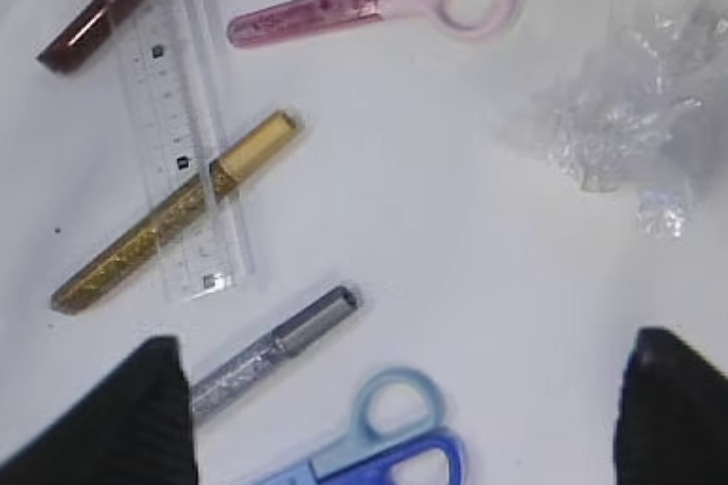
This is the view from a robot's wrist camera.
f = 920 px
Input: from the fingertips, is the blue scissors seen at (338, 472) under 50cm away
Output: Yep
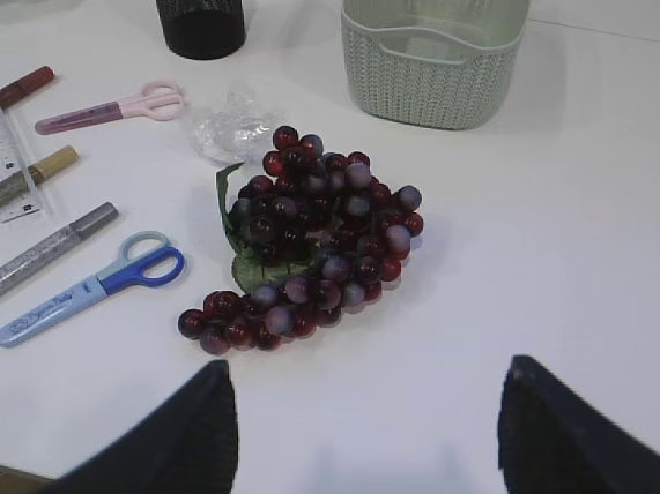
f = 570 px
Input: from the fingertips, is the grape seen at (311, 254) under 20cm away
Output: Nope
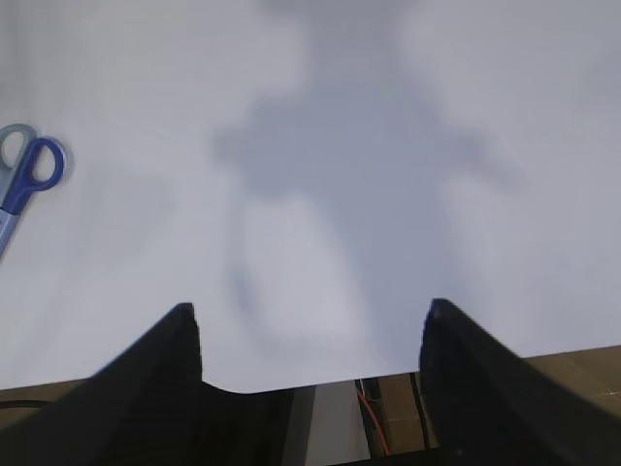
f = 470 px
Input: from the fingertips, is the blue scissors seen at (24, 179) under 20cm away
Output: Nope
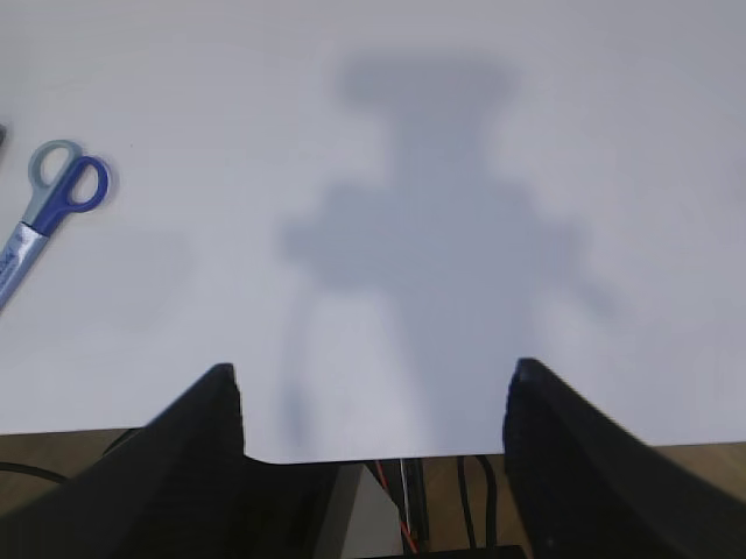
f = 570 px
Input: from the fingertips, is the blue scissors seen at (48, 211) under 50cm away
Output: Yep
